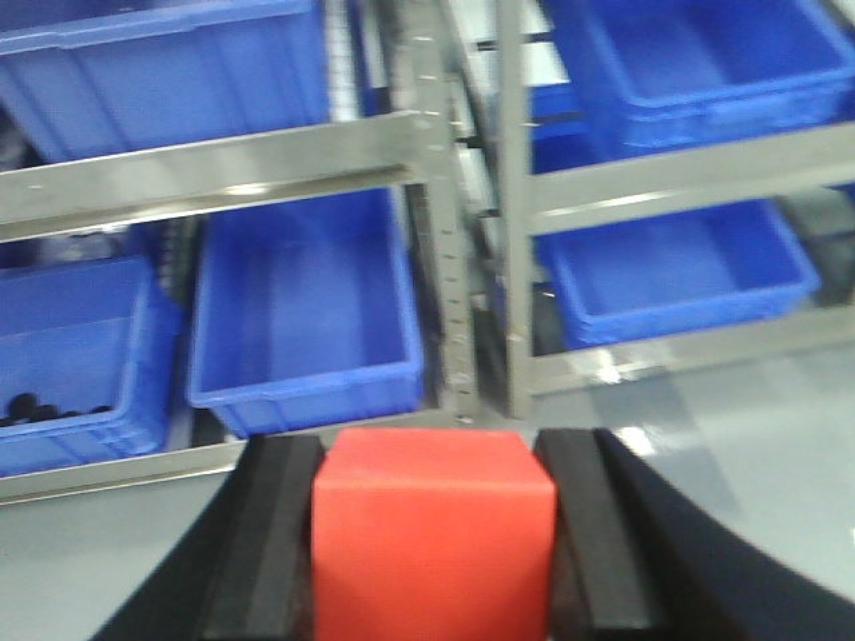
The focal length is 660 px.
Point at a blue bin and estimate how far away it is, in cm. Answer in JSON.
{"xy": [307, 341], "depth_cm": 121.7}
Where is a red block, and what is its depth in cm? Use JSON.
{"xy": [434, 520], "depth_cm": 9.1}
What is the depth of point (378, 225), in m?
1.377
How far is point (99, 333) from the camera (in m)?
1.262
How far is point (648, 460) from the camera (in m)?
1.178
